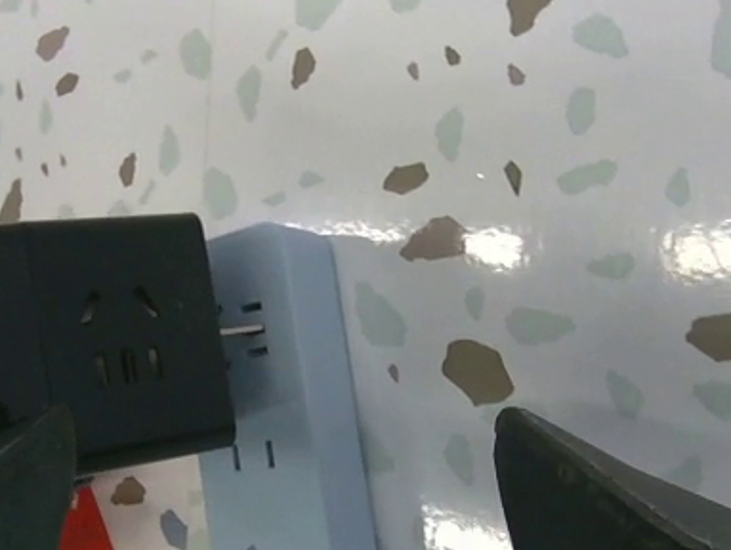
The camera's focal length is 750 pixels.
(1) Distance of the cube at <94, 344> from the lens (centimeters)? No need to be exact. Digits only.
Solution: 16
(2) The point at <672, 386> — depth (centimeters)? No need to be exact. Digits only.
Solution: 18
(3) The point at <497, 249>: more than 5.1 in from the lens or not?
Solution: yes
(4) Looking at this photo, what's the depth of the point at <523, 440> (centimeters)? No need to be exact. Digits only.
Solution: 13
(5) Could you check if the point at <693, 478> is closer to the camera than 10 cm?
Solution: no
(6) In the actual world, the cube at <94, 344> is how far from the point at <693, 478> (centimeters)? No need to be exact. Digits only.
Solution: 14
